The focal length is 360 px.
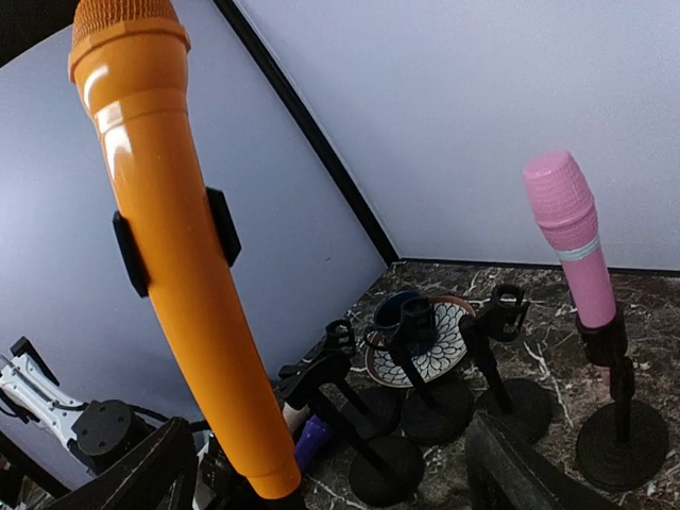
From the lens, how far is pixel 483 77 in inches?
18.57

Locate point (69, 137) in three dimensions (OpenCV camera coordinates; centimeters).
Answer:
(-52.2, -23.6, 57.4)

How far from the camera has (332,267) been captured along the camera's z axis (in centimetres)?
91.0

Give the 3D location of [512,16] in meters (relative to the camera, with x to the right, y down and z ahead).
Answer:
(0.244, -0.320, 0.372)

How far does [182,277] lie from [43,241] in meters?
0.67

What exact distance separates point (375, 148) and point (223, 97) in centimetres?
36.3

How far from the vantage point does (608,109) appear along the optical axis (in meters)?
0.36

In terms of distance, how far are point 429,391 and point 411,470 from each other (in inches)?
4.39

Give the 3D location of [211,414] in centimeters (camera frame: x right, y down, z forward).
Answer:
(-4.8, 6.4, 13.3)

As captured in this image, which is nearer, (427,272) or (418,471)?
(418,471)

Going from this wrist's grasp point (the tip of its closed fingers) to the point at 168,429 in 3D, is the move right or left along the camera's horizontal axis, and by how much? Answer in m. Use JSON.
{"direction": "left", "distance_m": 0.043}

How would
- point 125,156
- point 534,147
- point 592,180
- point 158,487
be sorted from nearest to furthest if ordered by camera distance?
point 158,487 → point 125,156 → point 592,180 → point 534,147

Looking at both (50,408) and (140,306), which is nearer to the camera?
(50,408)

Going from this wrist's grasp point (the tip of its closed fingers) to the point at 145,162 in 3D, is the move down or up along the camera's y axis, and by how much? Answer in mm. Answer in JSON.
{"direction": "up", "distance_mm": 83}

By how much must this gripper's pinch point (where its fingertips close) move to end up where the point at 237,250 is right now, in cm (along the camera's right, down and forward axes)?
(-3.6, -5.4, 4.2)

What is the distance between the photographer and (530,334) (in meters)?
0.49

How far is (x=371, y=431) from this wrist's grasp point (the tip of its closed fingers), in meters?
0.46

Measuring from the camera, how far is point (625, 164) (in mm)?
383

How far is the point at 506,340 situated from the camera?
32.0cm

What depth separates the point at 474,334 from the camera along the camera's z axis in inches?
13.13

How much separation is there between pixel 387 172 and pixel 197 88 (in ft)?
1.53

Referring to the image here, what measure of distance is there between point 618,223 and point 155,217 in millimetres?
608

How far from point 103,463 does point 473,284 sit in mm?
661

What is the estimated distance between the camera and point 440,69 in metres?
0.52

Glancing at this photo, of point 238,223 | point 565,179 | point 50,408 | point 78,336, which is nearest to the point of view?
point 565,179

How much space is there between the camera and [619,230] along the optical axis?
1.466 ft
